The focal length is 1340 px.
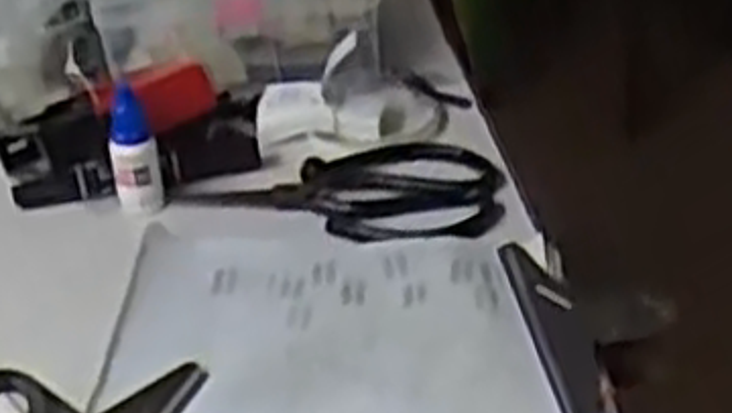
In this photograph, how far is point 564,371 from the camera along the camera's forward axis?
1.984 ft

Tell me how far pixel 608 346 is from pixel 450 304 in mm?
84

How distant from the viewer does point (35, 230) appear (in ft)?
2.532

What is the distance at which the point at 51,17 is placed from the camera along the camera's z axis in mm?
920

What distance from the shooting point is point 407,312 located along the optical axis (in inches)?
26.06

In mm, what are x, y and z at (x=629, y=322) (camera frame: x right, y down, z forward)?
(126, 55, 631)

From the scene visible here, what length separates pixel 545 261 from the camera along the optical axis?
69.7cm

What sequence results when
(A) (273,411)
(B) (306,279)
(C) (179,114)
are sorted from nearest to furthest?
(A) (273,411) → (B) (306,279) → (C) (179,114)

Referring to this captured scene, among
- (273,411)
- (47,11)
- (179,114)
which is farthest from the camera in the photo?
(47,11)

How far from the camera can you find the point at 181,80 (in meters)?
0.804

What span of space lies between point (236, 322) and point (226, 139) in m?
0.217

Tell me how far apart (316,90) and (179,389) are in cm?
27.5

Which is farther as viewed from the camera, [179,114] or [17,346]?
[179,114]

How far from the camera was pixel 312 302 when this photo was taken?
0.675 metres

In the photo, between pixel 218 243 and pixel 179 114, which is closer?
pixel 218 243

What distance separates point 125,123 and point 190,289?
4.81 inches

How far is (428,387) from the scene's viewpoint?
60.5 cm

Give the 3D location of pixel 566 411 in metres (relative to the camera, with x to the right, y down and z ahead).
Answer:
(0.088, 0.090, 0.580)

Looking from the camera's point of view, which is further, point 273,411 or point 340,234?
point 340,234

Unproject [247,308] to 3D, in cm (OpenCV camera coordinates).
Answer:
(-5.8, 5.0, 66.7)

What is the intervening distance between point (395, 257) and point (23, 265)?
0.658ft

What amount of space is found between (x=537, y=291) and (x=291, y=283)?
0.126m

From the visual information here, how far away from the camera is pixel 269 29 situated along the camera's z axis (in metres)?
0.872
